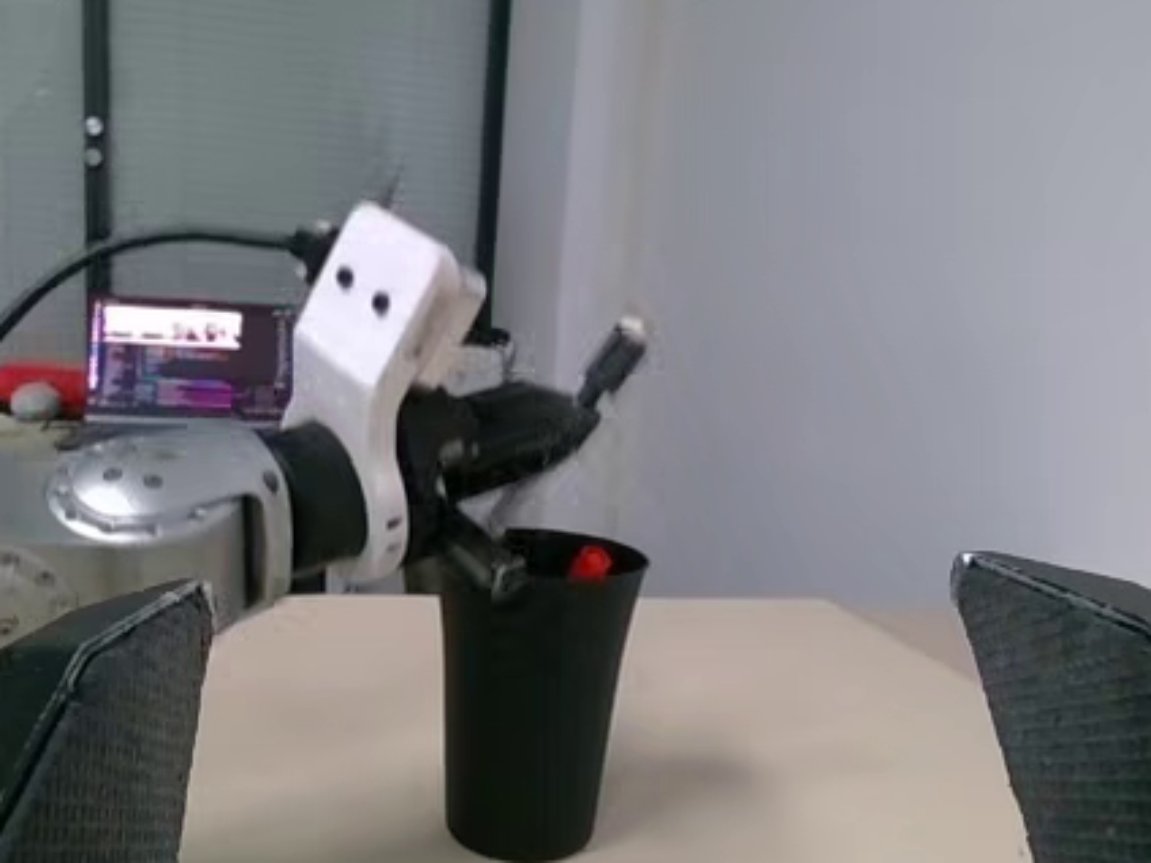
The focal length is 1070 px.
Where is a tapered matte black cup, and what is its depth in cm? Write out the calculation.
Position in the image: (511, 791)
Endpoints: (446, 678), (611, 711)
Size in the image = √((611 - 446)² + (711 - 678)²) = 168 px
Real size ≈ 6.4 cm
Distance = focal length × real size / size in the image = 1070 × 6.4 / 168 = 40.8 cm
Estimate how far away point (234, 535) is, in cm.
29.5
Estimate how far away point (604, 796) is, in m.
0.459
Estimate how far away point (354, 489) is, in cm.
32.2
